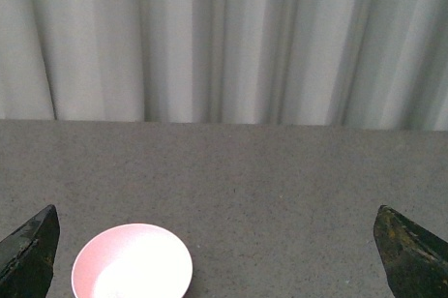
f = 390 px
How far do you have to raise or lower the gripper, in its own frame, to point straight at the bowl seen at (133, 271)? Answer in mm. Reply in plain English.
Approximately 294 mm down.
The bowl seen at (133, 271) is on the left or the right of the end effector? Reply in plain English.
For the bowl seen at (133, 271), it's left.
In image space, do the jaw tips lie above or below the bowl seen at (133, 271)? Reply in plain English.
The jaw tips appear above the bowl seen at (133, 271) in the image.
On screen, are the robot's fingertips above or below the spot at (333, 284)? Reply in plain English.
The robot's fingertips appear above the spot at (333, 284) in the picture.
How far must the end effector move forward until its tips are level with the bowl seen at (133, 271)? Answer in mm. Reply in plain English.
Around 224 mm to go.
